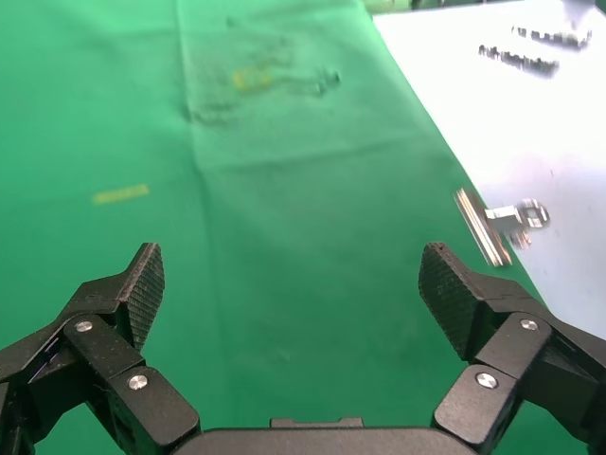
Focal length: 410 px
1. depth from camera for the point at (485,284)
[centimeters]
Approximately 12 centimeters
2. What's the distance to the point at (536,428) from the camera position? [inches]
Approximately 10 inches
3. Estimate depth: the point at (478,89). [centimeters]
Approximately 59 centimeters
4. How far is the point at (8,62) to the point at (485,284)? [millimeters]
Approximately 566 millimeters
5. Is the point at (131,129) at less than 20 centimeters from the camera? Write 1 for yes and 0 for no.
0
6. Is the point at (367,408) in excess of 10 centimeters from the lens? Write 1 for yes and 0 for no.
1
